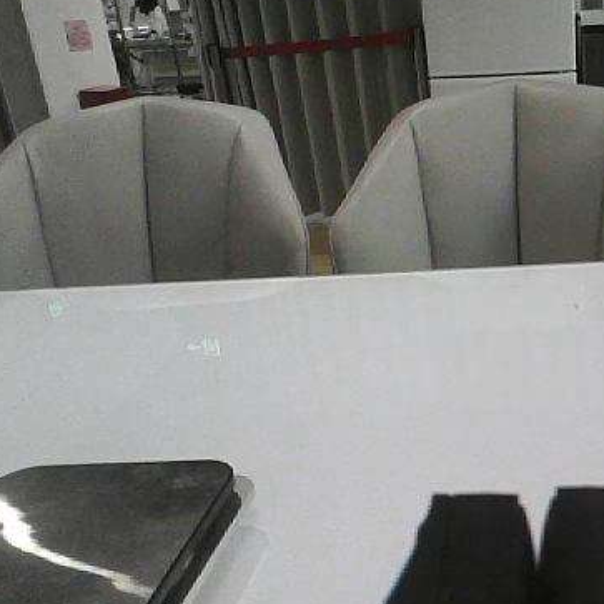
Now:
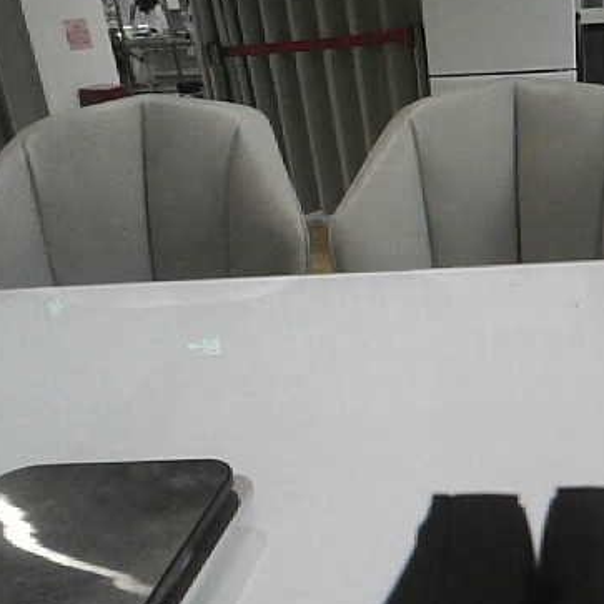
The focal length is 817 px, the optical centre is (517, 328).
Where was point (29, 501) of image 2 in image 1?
[30, 502]
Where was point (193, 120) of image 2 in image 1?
[194, 122]
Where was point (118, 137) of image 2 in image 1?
[119, 138]
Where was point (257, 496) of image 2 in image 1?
[258, 497]
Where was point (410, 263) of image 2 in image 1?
[410, 265]
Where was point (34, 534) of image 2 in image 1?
[34, 535]
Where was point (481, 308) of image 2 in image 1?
[481, 310]
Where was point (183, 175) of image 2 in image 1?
[184, 177]
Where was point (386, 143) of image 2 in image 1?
[386, 145]
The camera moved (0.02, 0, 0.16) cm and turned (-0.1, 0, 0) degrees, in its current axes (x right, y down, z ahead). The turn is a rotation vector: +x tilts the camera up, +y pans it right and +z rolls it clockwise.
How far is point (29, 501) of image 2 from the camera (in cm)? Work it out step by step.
In image 1: (30, 502)
Lens distortion: small
Without the rotation = (30, 502) rotated by (0.1, 0, 0) degrees = (30, 501)
Disparity in x = 30 - 29 = 1 px, too small to triangulate
Depth ≈ 43.0 cm
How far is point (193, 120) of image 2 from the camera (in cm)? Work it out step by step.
In image 1: (194, 122)
Lens distortion: small
Without the rotation = (194, 122) rotated by (0.1, 0, 0) degrees = (194, 120)
Disparity in x = 194 - 193 = 1 px, too small to triangulate
Depth ≈ 115.1 cm
